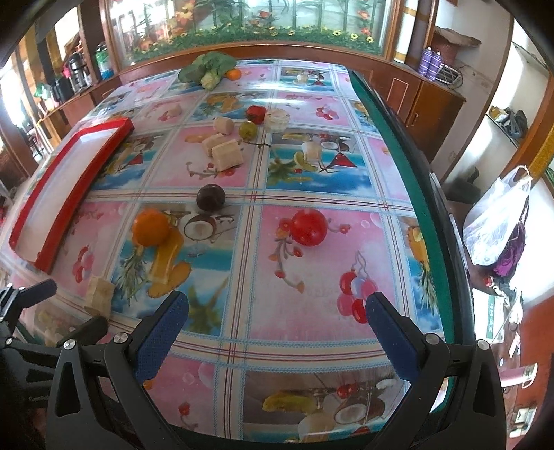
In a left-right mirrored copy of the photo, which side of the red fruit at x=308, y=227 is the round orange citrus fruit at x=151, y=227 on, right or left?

right

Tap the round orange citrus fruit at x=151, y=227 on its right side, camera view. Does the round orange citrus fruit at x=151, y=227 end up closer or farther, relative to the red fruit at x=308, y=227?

farther

